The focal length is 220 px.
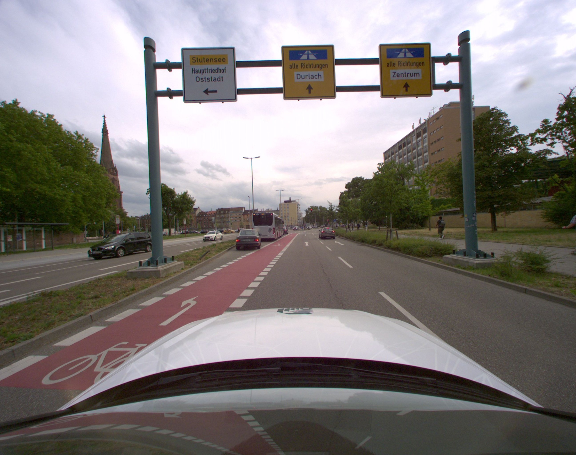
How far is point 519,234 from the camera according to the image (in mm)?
15731

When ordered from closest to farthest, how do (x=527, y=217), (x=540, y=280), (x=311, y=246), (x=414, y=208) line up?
(x=540, y=280) < (x=311, y=246) < (x=527, y=217) < (x=414, y=208)

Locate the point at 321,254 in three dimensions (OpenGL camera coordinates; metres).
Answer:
(1.61, -1.53, -11.81)

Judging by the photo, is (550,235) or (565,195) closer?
(550,235)

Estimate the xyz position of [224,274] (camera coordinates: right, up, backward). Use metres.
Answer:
(-2.23, -1.56, -7.11)

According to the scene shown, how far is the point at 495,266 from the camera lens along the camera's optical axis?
585cm

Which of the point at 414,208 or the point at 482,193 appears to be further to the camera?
the point at 414,208

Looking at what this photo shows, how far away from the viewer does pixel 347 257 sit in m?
10.5

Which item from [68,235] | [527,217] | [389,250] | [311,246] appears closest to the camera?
[389,250]

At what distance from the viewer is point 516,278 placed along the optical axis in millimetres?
5448

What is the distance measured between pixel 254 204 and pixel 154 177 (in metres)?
26.3

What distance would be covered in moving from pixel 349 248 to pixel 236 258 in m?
7.93

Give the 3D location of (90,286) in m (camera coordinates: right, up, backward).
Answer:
(-5.19, -1.53, -5.54)

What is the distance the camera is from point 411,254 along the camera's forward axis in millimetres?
10239

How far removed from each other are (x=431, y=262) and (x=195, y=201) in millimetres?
48580

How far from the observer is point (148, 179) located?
7.01m

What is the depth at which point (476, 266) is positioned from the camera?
22.1ft

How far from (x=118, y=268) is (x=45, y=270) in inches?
179

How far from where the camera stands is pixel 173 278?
6.29 m

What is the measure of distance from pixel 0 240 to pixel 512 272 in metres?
30.9

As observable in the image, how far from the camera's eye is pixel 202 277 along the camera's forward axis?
672 cm

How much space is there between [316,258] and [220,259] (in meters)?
4.72

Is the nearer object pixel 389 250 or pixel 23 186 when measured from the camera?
pixel 389 250
